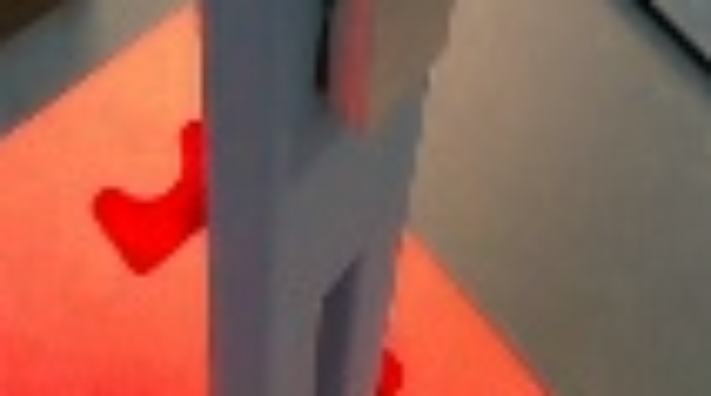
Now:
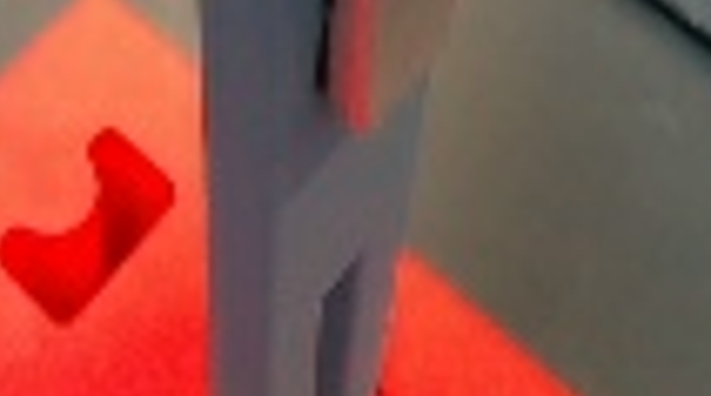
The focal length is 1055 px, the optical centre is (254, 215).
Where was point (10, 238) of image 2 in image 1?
[105, 194]
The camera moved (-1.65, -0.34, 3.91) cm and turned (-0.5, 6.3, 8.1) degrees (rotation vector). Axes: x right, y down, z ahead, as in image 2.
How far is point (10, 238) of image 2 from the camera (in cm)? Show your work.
Same point in image 1: (105, 194)
Lens distortion: small
With the camera's turn undone = (105, 194) rotated by (0.5, -6.3, -8.1) degrees = (-17, 214)
Shift in x = -17 - 10 = -27 px
Pixels from centre = -17 - 254 = -271 px
Depth = (focal length * move right - pixels from centre * move ahead) / shift = (1055 * (-1.65) - (-271) * 3.91) / (-27) = (-1740.75 - (-1059.61)) / (-27) = -681.14 / (-27) = 25.2 cm
